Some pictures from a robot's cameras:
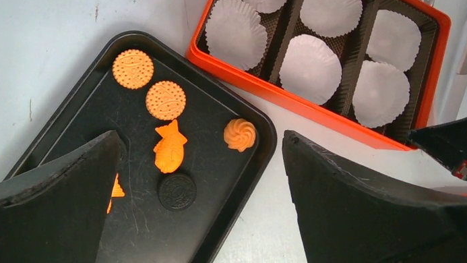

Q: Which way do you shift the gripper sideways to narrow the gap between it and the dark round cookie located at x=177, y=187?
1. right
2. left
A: 2. left
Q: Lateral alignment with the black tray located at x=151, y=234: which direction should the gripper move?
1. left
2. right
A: 1. left
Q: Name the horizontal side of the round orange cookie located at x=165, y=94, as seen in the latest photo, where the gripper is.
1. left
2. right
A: 2. right
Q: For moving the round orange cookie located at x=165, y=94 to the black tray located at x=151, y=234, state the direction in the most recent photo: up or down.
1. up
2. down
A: 2. down
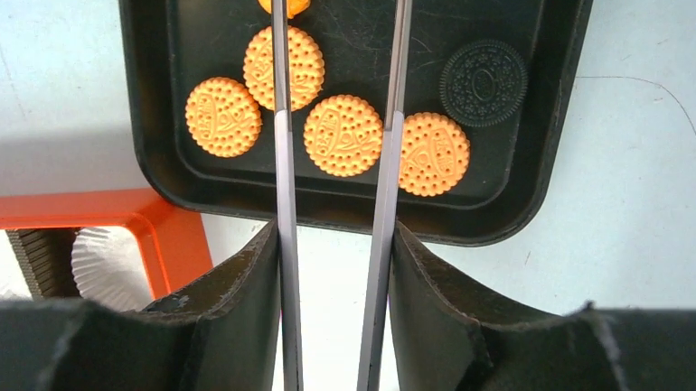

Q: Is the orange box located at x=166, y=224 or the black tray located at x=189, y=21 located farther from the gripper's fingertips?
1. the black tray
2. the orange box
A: 1. the black tray
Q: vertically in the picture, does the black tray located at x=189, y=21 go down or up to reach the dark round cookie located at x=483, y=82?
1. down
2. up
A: 1. down
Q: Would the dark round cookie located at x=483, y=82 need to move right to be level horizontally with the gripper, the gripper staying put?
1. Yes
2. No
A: 2. No
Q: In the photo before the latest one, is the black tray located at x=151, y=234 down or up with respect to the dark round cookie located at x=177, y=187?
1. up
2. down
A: 2. down
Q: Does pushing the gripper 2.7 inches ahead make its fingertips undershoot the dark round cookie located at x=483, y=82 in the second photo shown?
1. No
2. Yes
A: 2. Yes
